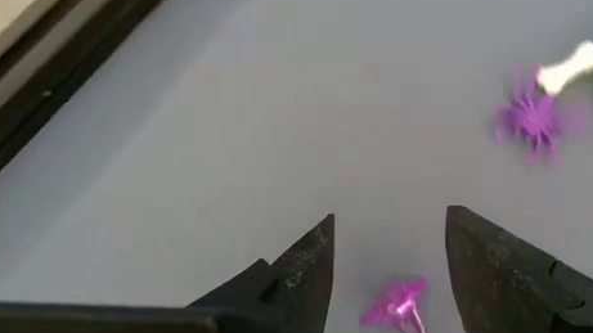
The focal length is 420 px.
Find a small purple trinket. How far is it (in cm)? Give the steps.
Position in the image: (394, 310)
Edges: (363, 316), (419, 316)
Size in pixels = 419 − 363 = 56 px
True size ≈ 1.8 cm
Distance = focal length × true size ÷ size in pixels = 420 × 1.8 ÷ 56 = 13.5 cm
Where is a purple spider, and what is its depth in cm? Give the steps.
Position in the image: (528, 117)
Edges: (509, 105), (559, 139)
Size in pixels = √((559 − 509)² + (139 − 105)²) = 60 px
True size ≈ 2.1 cm
Distance = focal length × true size ÷ size in pixels = 420 × 2.1 ÷ 60 = 14.7 cm
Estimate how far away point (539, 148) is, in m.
0.14
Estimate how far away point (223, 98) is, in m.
0.15
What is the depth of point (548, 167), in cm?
14.3
